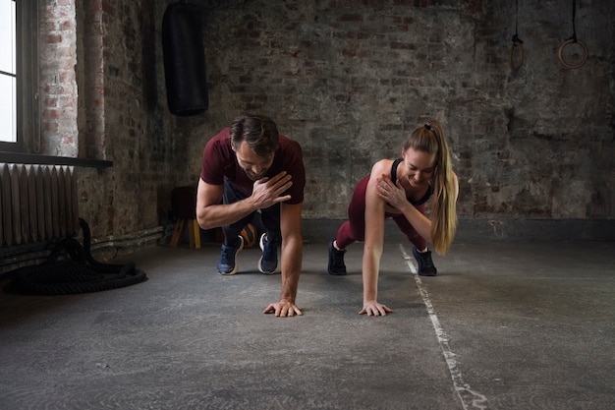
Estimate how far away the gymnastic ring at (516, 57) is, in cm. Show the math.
Edge pixels: (516, 42), (516, 71)
Actual span ~ 34.6 cm
Span in pixels = 71 - 42 = 29 px
Focal length ~ 550 px
Distance = focal length * actual span / span in pixels = 550 * 34.6 / 29 = 656.2 cm
